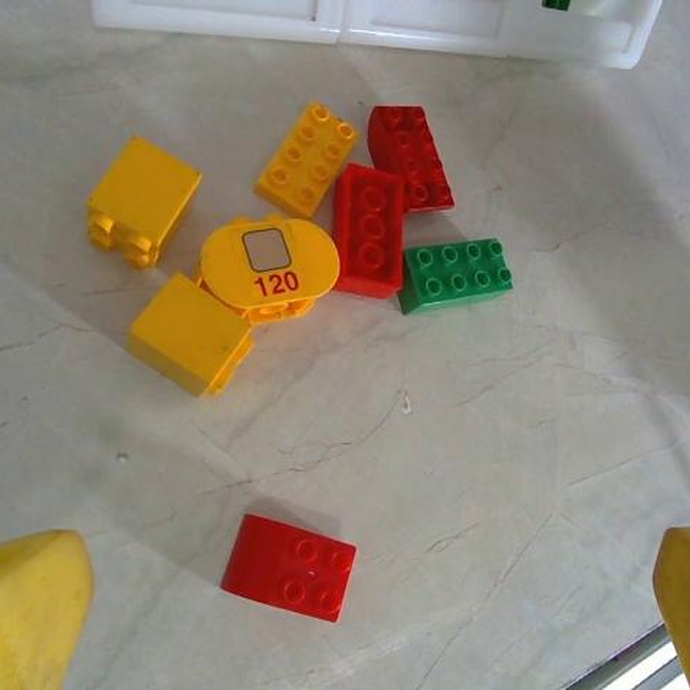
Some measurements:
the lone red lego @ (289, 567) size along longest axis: 50 mm.
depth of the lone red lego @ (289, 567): 233 mm.
